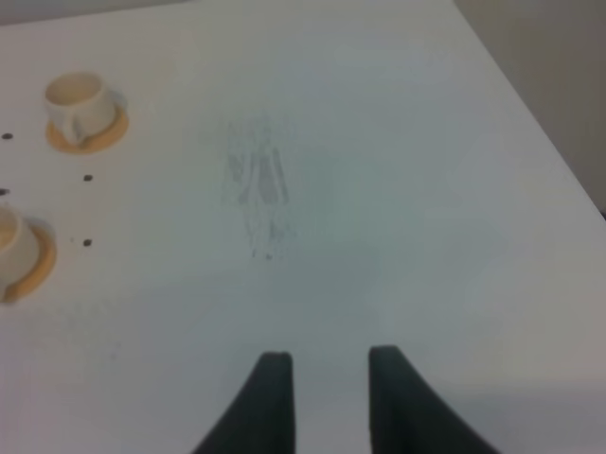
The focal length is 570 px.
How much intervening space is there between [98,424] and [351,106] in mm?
409

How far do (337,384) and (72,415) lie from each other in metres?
0.240

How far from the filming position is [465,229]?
1.274 feet

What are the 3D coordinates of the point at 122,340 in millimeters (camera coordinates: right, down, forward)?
(-106, 66, 343)

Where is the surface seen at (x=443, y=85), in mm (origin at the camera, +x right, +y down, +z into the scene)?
(123, -125, 494)

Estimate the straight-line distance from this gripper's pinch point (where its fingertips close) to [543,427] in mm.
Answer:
45

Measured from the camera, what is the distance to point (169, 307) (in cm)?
35.6

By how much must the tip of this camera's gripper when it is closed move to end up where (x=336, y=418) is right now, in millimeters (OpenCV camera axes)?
(14, 70, 188)

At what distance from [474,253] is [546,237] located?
0.165 feet

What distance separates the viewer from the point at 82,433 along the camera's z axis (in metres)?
0.097

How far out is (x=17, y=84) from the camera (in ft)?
1.708

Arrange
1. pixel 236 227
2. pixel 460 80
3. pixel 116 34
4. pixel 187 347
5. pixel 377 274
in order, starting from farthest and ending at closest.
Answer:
pixel 116 34
pixel 460 80
pixel 236 227
pixel 377 274
pixel 187 347

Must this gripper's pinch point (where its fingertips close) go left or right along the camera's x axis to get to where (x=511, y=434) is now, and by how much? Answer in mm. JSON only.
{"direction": "right", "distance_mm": 105}

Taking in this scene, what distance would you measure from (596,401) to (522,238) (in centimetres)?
30.4

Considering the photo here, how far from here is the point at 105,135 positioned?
1.519 feet

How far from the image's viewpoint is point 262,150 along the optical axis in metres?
0.448

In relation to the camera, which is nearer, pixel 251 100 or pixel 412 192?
pixel 412 192

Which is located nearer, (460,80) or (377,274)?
(377,274)

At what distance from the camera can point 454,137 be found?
0.450 m

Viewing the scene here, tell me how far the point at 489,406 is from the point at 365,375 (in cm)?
6.7

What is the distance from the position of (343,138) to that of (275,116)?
0.207 ft

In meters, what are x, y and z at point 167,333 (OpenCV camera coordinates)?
(-0.081, 0.062, 0.345)

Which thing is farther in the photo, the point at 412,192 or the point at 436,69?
the point at 436,69

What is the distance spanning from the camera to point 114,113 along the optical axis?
1.550ft

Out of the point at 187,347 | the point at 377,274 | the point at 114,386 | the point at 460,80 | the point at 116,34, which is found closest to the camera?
the point at 114,386

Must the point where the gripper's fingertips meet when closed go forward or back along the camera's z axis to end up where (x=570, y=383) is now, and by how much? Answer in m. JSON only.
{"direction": "back", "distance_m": 0.017}

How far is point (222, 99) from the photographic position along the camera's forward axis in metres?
0.493
